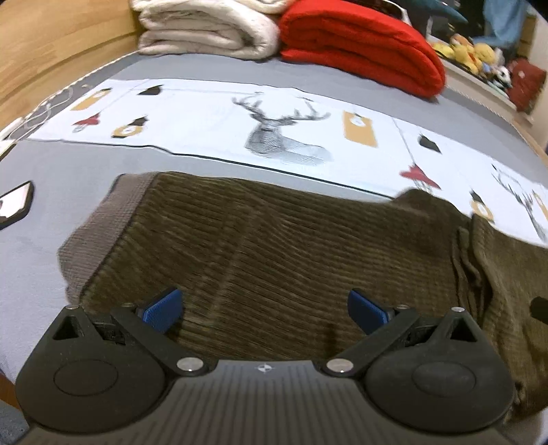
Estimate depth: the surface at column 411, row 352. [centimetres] That's 6.0 cm.
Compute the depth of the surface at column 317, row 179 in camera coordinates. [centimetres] It's about 31.3 cm away.
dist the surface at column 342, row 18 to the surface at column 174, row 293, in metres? They're about 0.819 m apart.
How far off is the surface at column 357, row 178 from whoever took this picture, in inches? Depth: 12.7 in.
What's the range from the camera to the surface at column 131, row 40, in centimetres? The depth is 70.8 cm.
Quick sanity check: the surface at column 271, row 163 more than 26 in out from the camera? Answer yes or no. no
